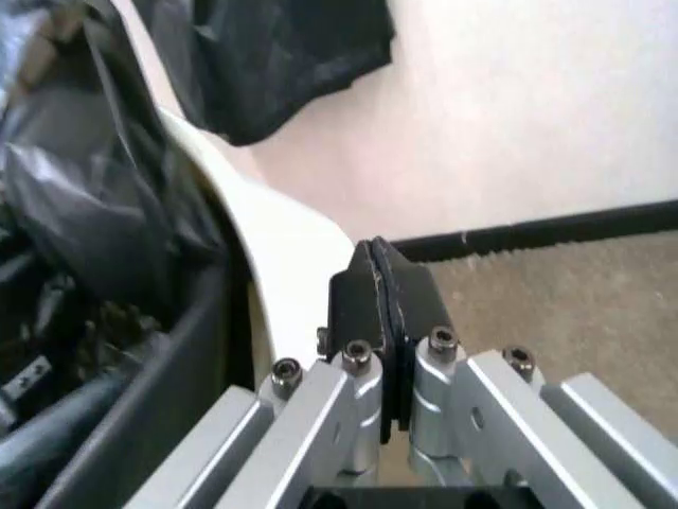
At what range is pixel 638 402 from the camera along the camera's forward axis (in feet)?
1.561

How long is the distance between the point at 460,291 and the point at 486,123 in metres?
0.247

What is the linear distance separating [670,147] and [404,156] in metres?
0.375

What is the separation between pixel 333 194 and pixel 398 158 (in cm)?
13.1

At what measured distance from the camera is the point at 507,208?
59.1cm

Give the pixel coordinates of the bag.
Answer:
(95, 212)

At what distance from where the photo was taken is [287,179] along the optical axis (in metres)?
0.615

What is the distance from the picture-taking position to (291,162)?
1.928 feet

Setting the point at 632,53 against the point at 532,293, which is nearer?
the point at 632,53

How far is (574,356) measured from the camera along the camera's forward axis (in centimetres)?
53.4

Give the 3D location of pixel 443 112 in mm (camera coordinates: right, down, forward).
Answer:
(158, -156, 495)

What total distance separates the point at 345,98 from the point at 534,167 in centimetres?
30.5

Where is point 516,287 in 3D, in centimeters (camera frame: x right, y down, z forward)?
(32.9, 4.2, 61.4)

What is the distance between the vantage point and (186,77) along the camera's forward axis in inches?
15.93

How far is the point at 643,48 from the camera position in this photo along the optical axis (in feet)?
1.337

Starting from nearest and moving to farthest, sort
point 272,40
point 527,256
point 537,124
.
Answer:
point 272,40, point 537,124, point 527,256

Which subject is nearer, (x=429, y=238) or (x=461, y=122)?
(x=461, y=122)

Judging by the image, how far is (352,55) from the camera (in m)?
0.414
